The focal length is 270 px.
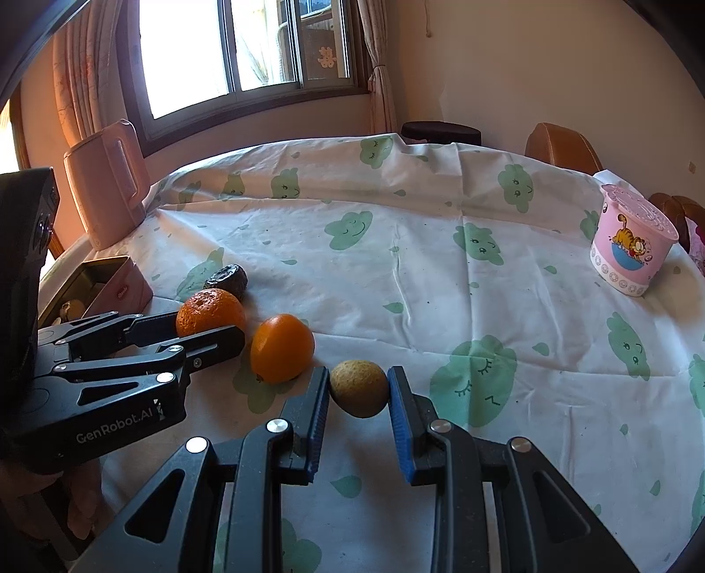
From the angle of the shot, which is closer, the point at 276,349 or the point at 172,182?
the point at 276,349

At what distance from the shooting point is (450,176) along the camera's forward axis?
0.267m

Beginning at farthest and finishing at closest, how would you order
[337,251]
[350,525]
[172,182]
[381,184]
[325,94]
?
[325,94] → [172,182] → [381,184] → [337,251] → [350,525]

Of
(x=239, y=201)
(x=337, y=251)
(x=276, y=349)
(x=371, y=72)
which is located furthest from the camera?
(x=371, y=72)

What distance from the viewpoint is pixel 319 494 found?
0.102m

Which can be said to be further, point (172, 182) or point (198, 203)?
point (172, 182)

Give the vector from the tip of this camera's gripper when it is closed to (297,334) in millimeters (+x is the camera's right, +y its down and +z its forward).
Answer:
(-31, -20, 10)

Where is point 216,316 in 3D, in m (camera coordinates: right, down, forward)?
(-0.082, 0.007, 0.144)

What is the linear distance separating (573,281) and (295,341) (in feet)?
0.774

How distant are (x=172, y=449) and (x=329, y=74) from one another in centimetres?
226.5

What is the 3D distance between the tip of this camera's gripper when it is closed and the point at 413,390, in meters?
0.032

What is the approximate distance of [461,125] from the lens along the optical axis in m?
1.700

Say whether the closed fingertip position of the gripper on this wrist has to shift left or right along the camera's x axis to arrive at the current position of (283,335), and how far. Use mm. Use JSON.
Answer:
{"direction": "left", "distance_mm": 38}

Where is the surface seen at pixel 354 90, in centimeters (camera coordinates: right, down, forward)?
(-0.6, -164.8, 161.7)

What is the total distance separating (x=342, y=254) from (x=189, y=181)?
13.61 inches

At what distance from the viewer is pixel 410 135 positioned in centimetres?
167.0

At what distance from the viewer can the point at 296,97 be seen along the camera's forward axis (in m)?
1.276

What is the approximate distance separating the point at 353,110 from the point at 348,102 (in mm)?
89

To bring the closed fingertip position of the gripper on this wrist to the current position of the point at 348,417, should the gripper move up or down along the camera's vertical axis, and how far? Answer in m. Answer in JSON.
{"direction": "down", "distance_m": 0.022}

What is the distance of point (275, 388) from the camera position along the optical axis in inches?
5.70

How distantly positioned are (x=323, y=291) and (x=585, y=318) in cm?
21.0

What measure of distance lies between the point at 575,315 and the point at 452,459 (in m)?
0.179

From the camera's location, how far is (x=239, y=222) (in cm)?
29.4

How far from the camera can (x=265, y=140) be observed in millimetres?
1264

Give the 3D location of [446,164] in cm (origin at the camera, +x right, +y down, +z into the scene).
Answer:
(10.6, -16.2, 27.3)

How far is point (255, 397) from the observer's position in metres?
0.141

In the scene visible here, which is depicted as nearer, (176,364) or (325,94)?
(176,364)
